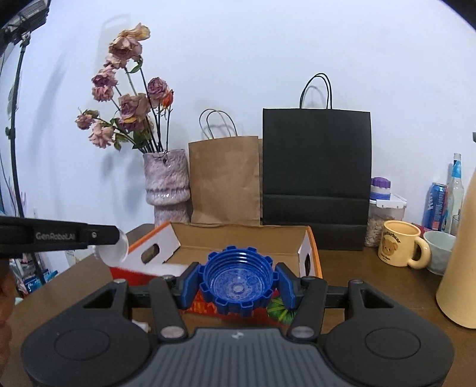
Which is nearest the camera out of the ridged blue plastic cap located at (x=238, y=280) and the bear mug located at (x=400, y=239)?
The ridged blue plastic cap, I think.
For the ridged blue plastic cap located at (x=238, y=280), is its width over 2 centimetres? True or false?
true
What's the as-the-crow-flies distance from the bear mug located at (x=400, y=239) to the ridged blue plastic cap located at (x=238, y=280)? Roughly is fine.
Just about 41 centimetres.
